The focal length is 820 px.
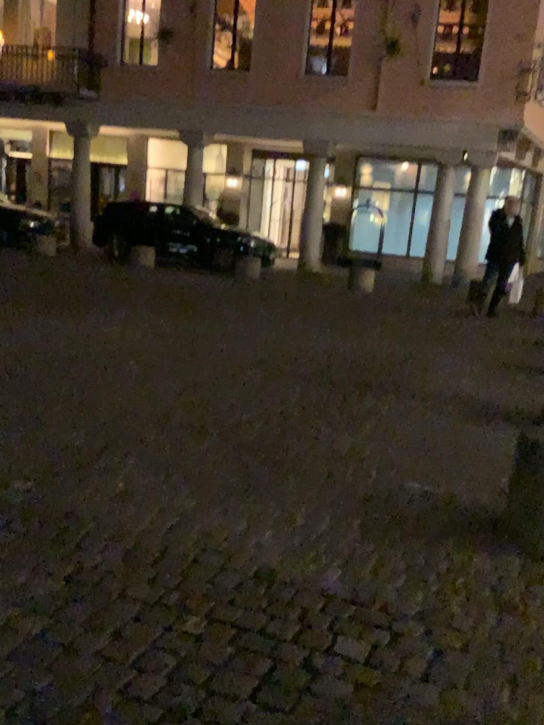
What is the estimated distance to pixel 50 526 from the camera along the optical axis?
282 cm

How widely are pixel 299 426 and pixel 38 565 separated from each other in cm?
212

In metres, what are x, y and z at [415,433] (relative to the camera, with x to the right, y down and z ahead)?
(0.79, 0.39, 4.47)

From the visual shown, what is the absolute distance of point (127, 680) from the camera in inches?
77.7

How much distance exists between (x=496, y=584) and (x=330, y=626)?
72 cm

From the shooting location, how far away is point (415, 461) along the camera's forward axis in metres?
4.02

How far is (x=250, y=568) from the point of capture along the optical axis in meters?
2.66

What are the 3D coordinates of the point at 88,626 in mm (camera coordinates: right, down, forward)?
(-498, 718, 2216)

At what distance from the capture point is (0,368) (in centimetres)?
481

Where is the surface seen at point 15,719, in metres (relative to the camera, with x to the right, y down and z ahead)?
(-0.56, 0.78, 1.79)

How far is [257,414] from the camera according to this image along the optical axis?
4.61m

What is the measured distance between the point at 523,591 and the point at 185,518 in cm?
121

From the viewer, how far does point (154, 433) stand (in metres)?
4.03

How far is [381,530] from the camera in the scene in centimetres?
309

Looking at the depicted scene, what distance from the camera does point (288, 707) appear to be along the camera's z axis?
1.43 m
